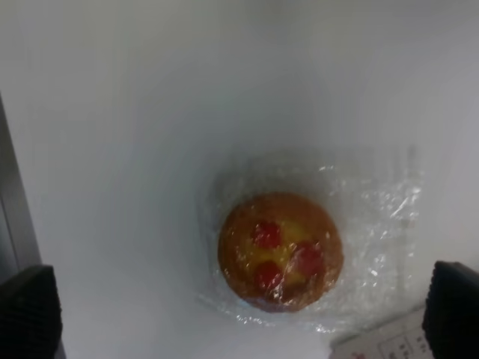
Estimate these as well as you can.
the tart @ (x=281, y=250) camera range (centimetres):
26
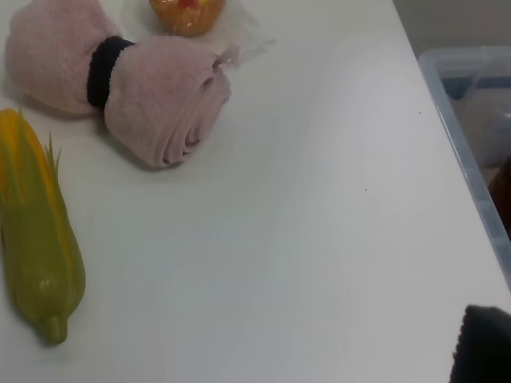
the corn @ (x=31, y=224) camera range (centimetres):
39
